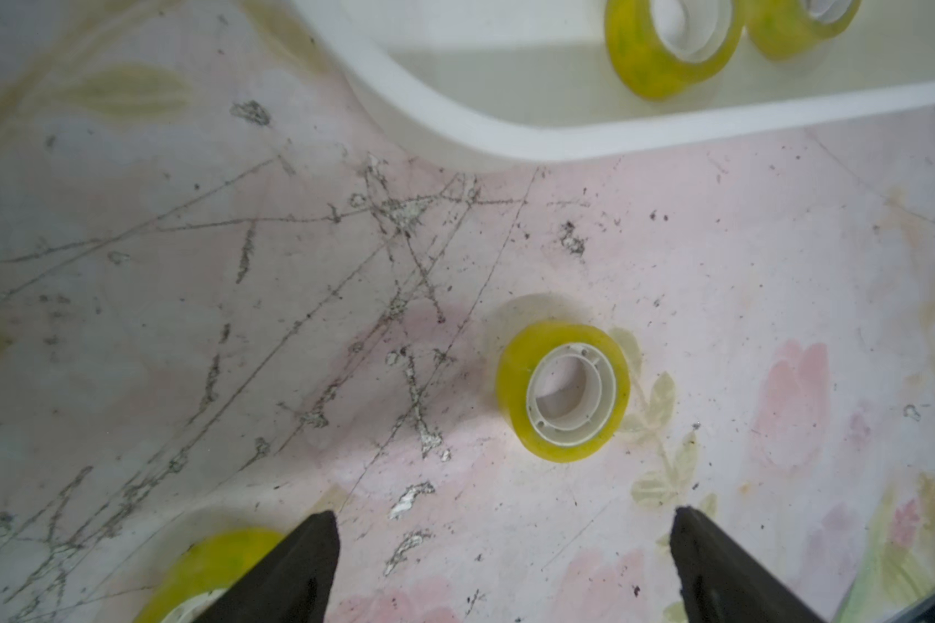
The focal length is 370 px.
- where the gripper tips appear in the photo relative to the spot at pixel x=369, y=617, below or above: Above.
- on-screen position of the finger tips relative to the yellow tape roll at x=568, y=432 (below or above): Below.
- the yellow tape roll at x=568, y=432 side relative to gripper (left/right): Right.
